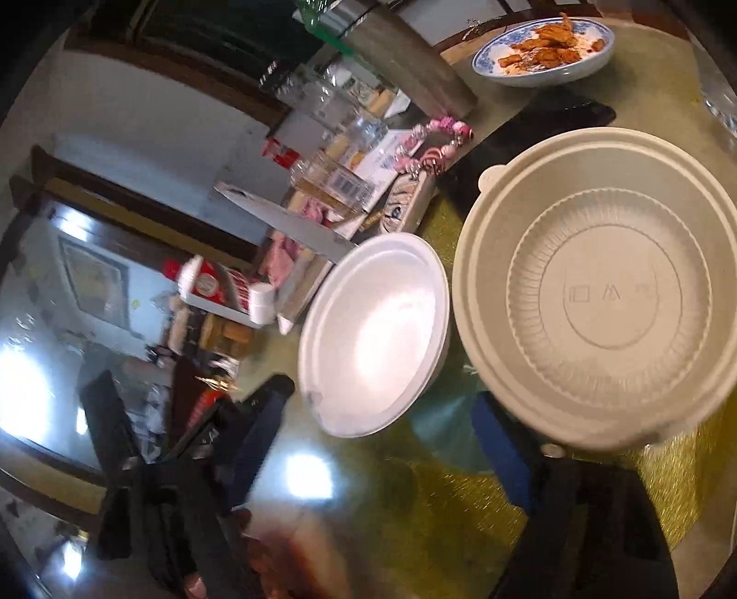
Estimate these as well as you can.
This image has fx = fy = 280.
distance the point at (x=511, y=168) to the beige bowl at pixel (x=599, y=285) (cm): 7.9
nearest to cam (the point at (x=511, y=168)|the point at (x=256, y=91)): point at (x=511, y=168)
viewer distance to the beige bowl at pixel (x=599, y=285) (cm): 11.5
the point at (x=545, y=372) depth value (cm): 11.4
